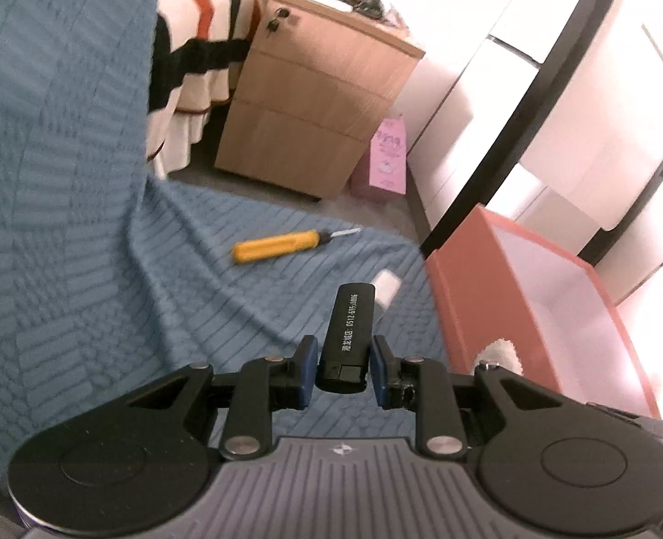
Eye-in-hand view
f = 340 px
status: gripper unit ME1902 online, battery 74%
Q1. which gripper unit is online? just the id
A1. ME1902

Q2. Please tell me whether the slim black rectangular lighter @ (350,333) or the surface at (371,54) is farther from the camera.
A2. the surface at (371,54)

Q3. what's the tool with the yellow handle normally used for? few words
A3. turning screws

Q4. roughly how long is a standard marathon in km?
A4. A standard marathon is about 42.2 km long.

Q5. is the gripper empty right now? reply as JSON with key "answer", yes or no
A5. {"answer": "no"}

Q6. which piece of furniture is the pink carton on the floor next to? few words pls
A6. the wooden drawer cabinet

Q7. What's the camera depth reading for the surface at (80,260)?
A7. about 8.5 inches

